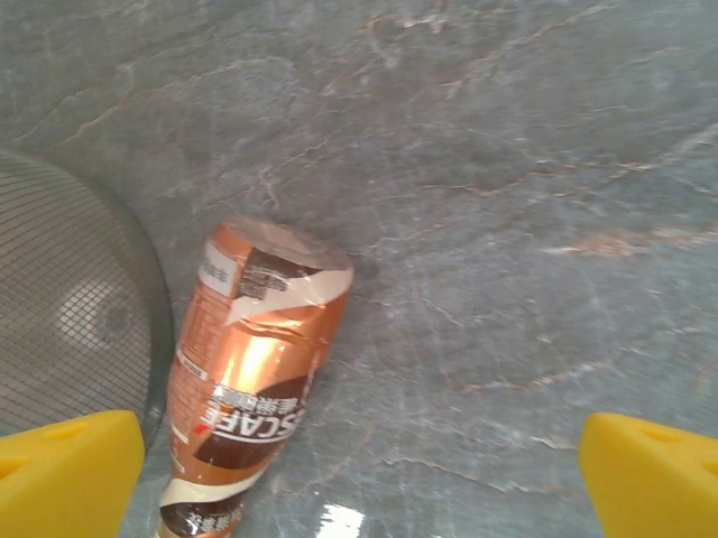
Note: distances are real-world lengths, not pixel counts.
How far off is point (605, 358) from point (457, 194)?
0.296 feet

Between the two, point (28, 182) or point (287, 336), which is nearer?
point (287, 336)

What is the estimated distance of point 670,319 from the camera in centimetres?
16.9

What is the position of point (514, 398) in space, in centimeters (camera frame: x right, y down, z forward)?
(6.8, 5.4, 18.5)

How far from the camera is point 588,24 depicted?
182 mm

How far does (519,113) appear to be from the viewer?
0.618 ft

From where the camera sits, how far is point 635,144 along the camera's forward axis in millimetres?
175

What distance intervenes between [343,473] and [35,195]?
0.185 metres

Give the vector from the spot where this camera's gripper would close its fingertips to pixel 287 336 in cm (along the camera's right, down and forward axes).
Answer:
(-2.5, -1.1, 6.5)

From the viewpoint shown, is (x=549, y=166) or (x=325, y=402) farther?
(x=325, y=402)

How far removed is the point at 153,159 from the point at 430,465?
0.699 ft

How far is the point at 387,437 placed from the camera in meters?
0.200

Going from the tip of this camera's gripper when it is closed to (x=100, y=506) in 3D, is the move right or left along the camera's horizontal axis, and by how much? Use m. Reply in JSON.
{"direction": "left", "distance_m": 0.048}

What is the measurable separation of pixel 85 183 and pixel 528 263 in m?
0.231

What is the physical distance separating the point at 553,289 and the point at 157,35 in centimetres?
24.8

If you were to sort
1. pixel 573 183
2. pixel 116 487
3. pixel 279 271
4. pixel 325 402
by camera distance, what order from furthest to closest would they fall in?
1. pixel 325 402
2. pixel 573 183
3. pixel 279 271
4. pixel 116 487

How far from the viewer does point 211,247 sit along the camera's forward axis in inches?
6.24

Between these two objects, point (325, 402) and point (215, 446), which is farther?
point (325, 402)

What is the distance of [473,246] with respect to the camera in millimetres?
192

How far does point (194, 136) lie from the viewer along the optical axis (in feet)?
0.776

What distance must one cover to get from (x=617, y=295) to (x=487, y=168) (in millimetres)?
74

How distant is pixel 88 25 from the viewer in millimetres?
262

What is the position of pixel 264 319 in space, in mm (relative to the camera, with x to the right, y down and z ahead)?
(-31, 18, 155)

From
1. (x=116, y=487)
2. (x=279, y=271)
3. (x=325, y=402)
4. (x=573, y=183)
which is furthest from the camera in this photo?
(x=325, y=402)

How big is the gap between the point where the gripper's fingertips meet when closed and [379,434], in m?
0.115

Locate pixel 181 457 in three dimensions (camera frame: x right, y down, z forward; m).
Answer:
(-0.069, 0.076, 0.176)

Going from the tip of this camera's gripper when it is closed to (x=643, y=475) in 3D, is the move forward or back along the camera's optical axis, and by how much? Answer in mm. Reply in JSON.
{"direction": "back", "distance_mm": 19}
